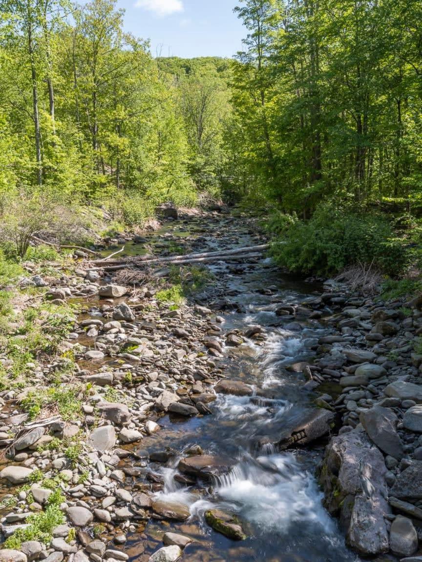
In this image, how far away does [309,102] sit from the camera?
16984 mm

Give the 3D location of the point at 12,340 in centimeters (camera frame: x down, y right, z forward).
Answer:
(121, -401, 780)

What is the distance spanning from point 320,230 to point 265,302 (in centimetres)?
413

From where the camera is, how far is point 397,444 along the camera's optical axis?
5.00 metres

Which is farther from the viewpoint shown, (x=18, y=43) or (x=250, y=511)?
(x=18, y=43)

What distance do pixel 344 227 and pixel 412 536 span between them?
1124 cm

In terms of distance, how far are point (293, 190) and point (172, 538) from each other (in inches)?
737

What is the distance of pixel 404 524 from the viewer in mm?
4078

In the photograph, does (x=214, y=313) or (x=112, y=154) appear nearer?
(x=214, y=313)

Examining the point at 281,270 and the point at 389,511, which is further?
the point at 281,270

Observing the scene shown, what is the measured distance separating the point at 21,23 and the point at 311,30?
12.8 m

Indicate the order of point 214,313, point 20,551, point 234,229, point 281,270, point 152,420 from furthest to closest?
point 234,229 > point 281,270 > point 214,313 > point 152,420 > point 20,551

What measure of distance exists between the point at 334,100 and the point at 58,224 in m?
12.8

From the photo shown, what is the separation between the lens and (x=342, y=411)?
257 inches

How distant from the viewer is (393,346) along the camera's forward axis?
26.7 ft

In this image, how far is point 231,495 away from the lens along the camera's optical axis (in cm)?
515

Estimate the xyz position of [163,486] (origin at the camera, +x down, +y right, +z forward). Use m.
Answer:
(2.77, -0.64, 5.19)

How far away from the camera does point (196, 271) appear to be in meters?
14.1

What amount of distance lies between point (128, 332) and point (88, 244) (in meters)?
10.2

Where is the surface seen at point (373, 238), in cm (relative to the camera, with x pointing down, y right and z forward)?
(-139, 531, 1256)

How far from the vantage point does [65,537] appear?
421 cm

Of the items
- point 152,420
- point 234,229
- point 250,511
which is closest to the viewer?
point 250,511

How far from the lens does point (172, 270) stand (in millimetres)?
13672
